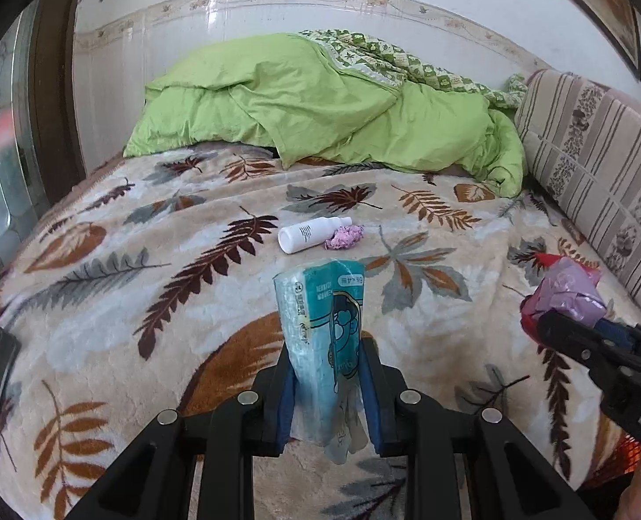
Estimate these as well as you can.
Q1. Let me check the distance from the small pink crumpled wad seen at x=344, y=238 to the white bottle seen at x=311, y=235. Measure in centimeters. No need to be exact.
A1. 4 centimeters

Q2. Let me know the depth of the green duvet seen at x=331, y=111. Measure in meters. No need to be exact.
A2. 0.51 meters

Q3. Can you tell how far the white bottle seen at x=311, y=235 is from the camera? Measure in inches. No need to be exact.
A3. 12 inches

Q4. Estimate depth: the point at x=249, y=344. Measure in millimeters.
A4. 197 millimeters

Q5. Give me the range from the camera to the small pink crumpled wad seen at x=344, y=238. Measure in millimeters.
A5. 309 millimeters

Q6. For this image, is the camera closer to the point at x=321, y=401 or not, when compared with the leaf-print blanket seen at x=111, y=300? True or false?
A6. True

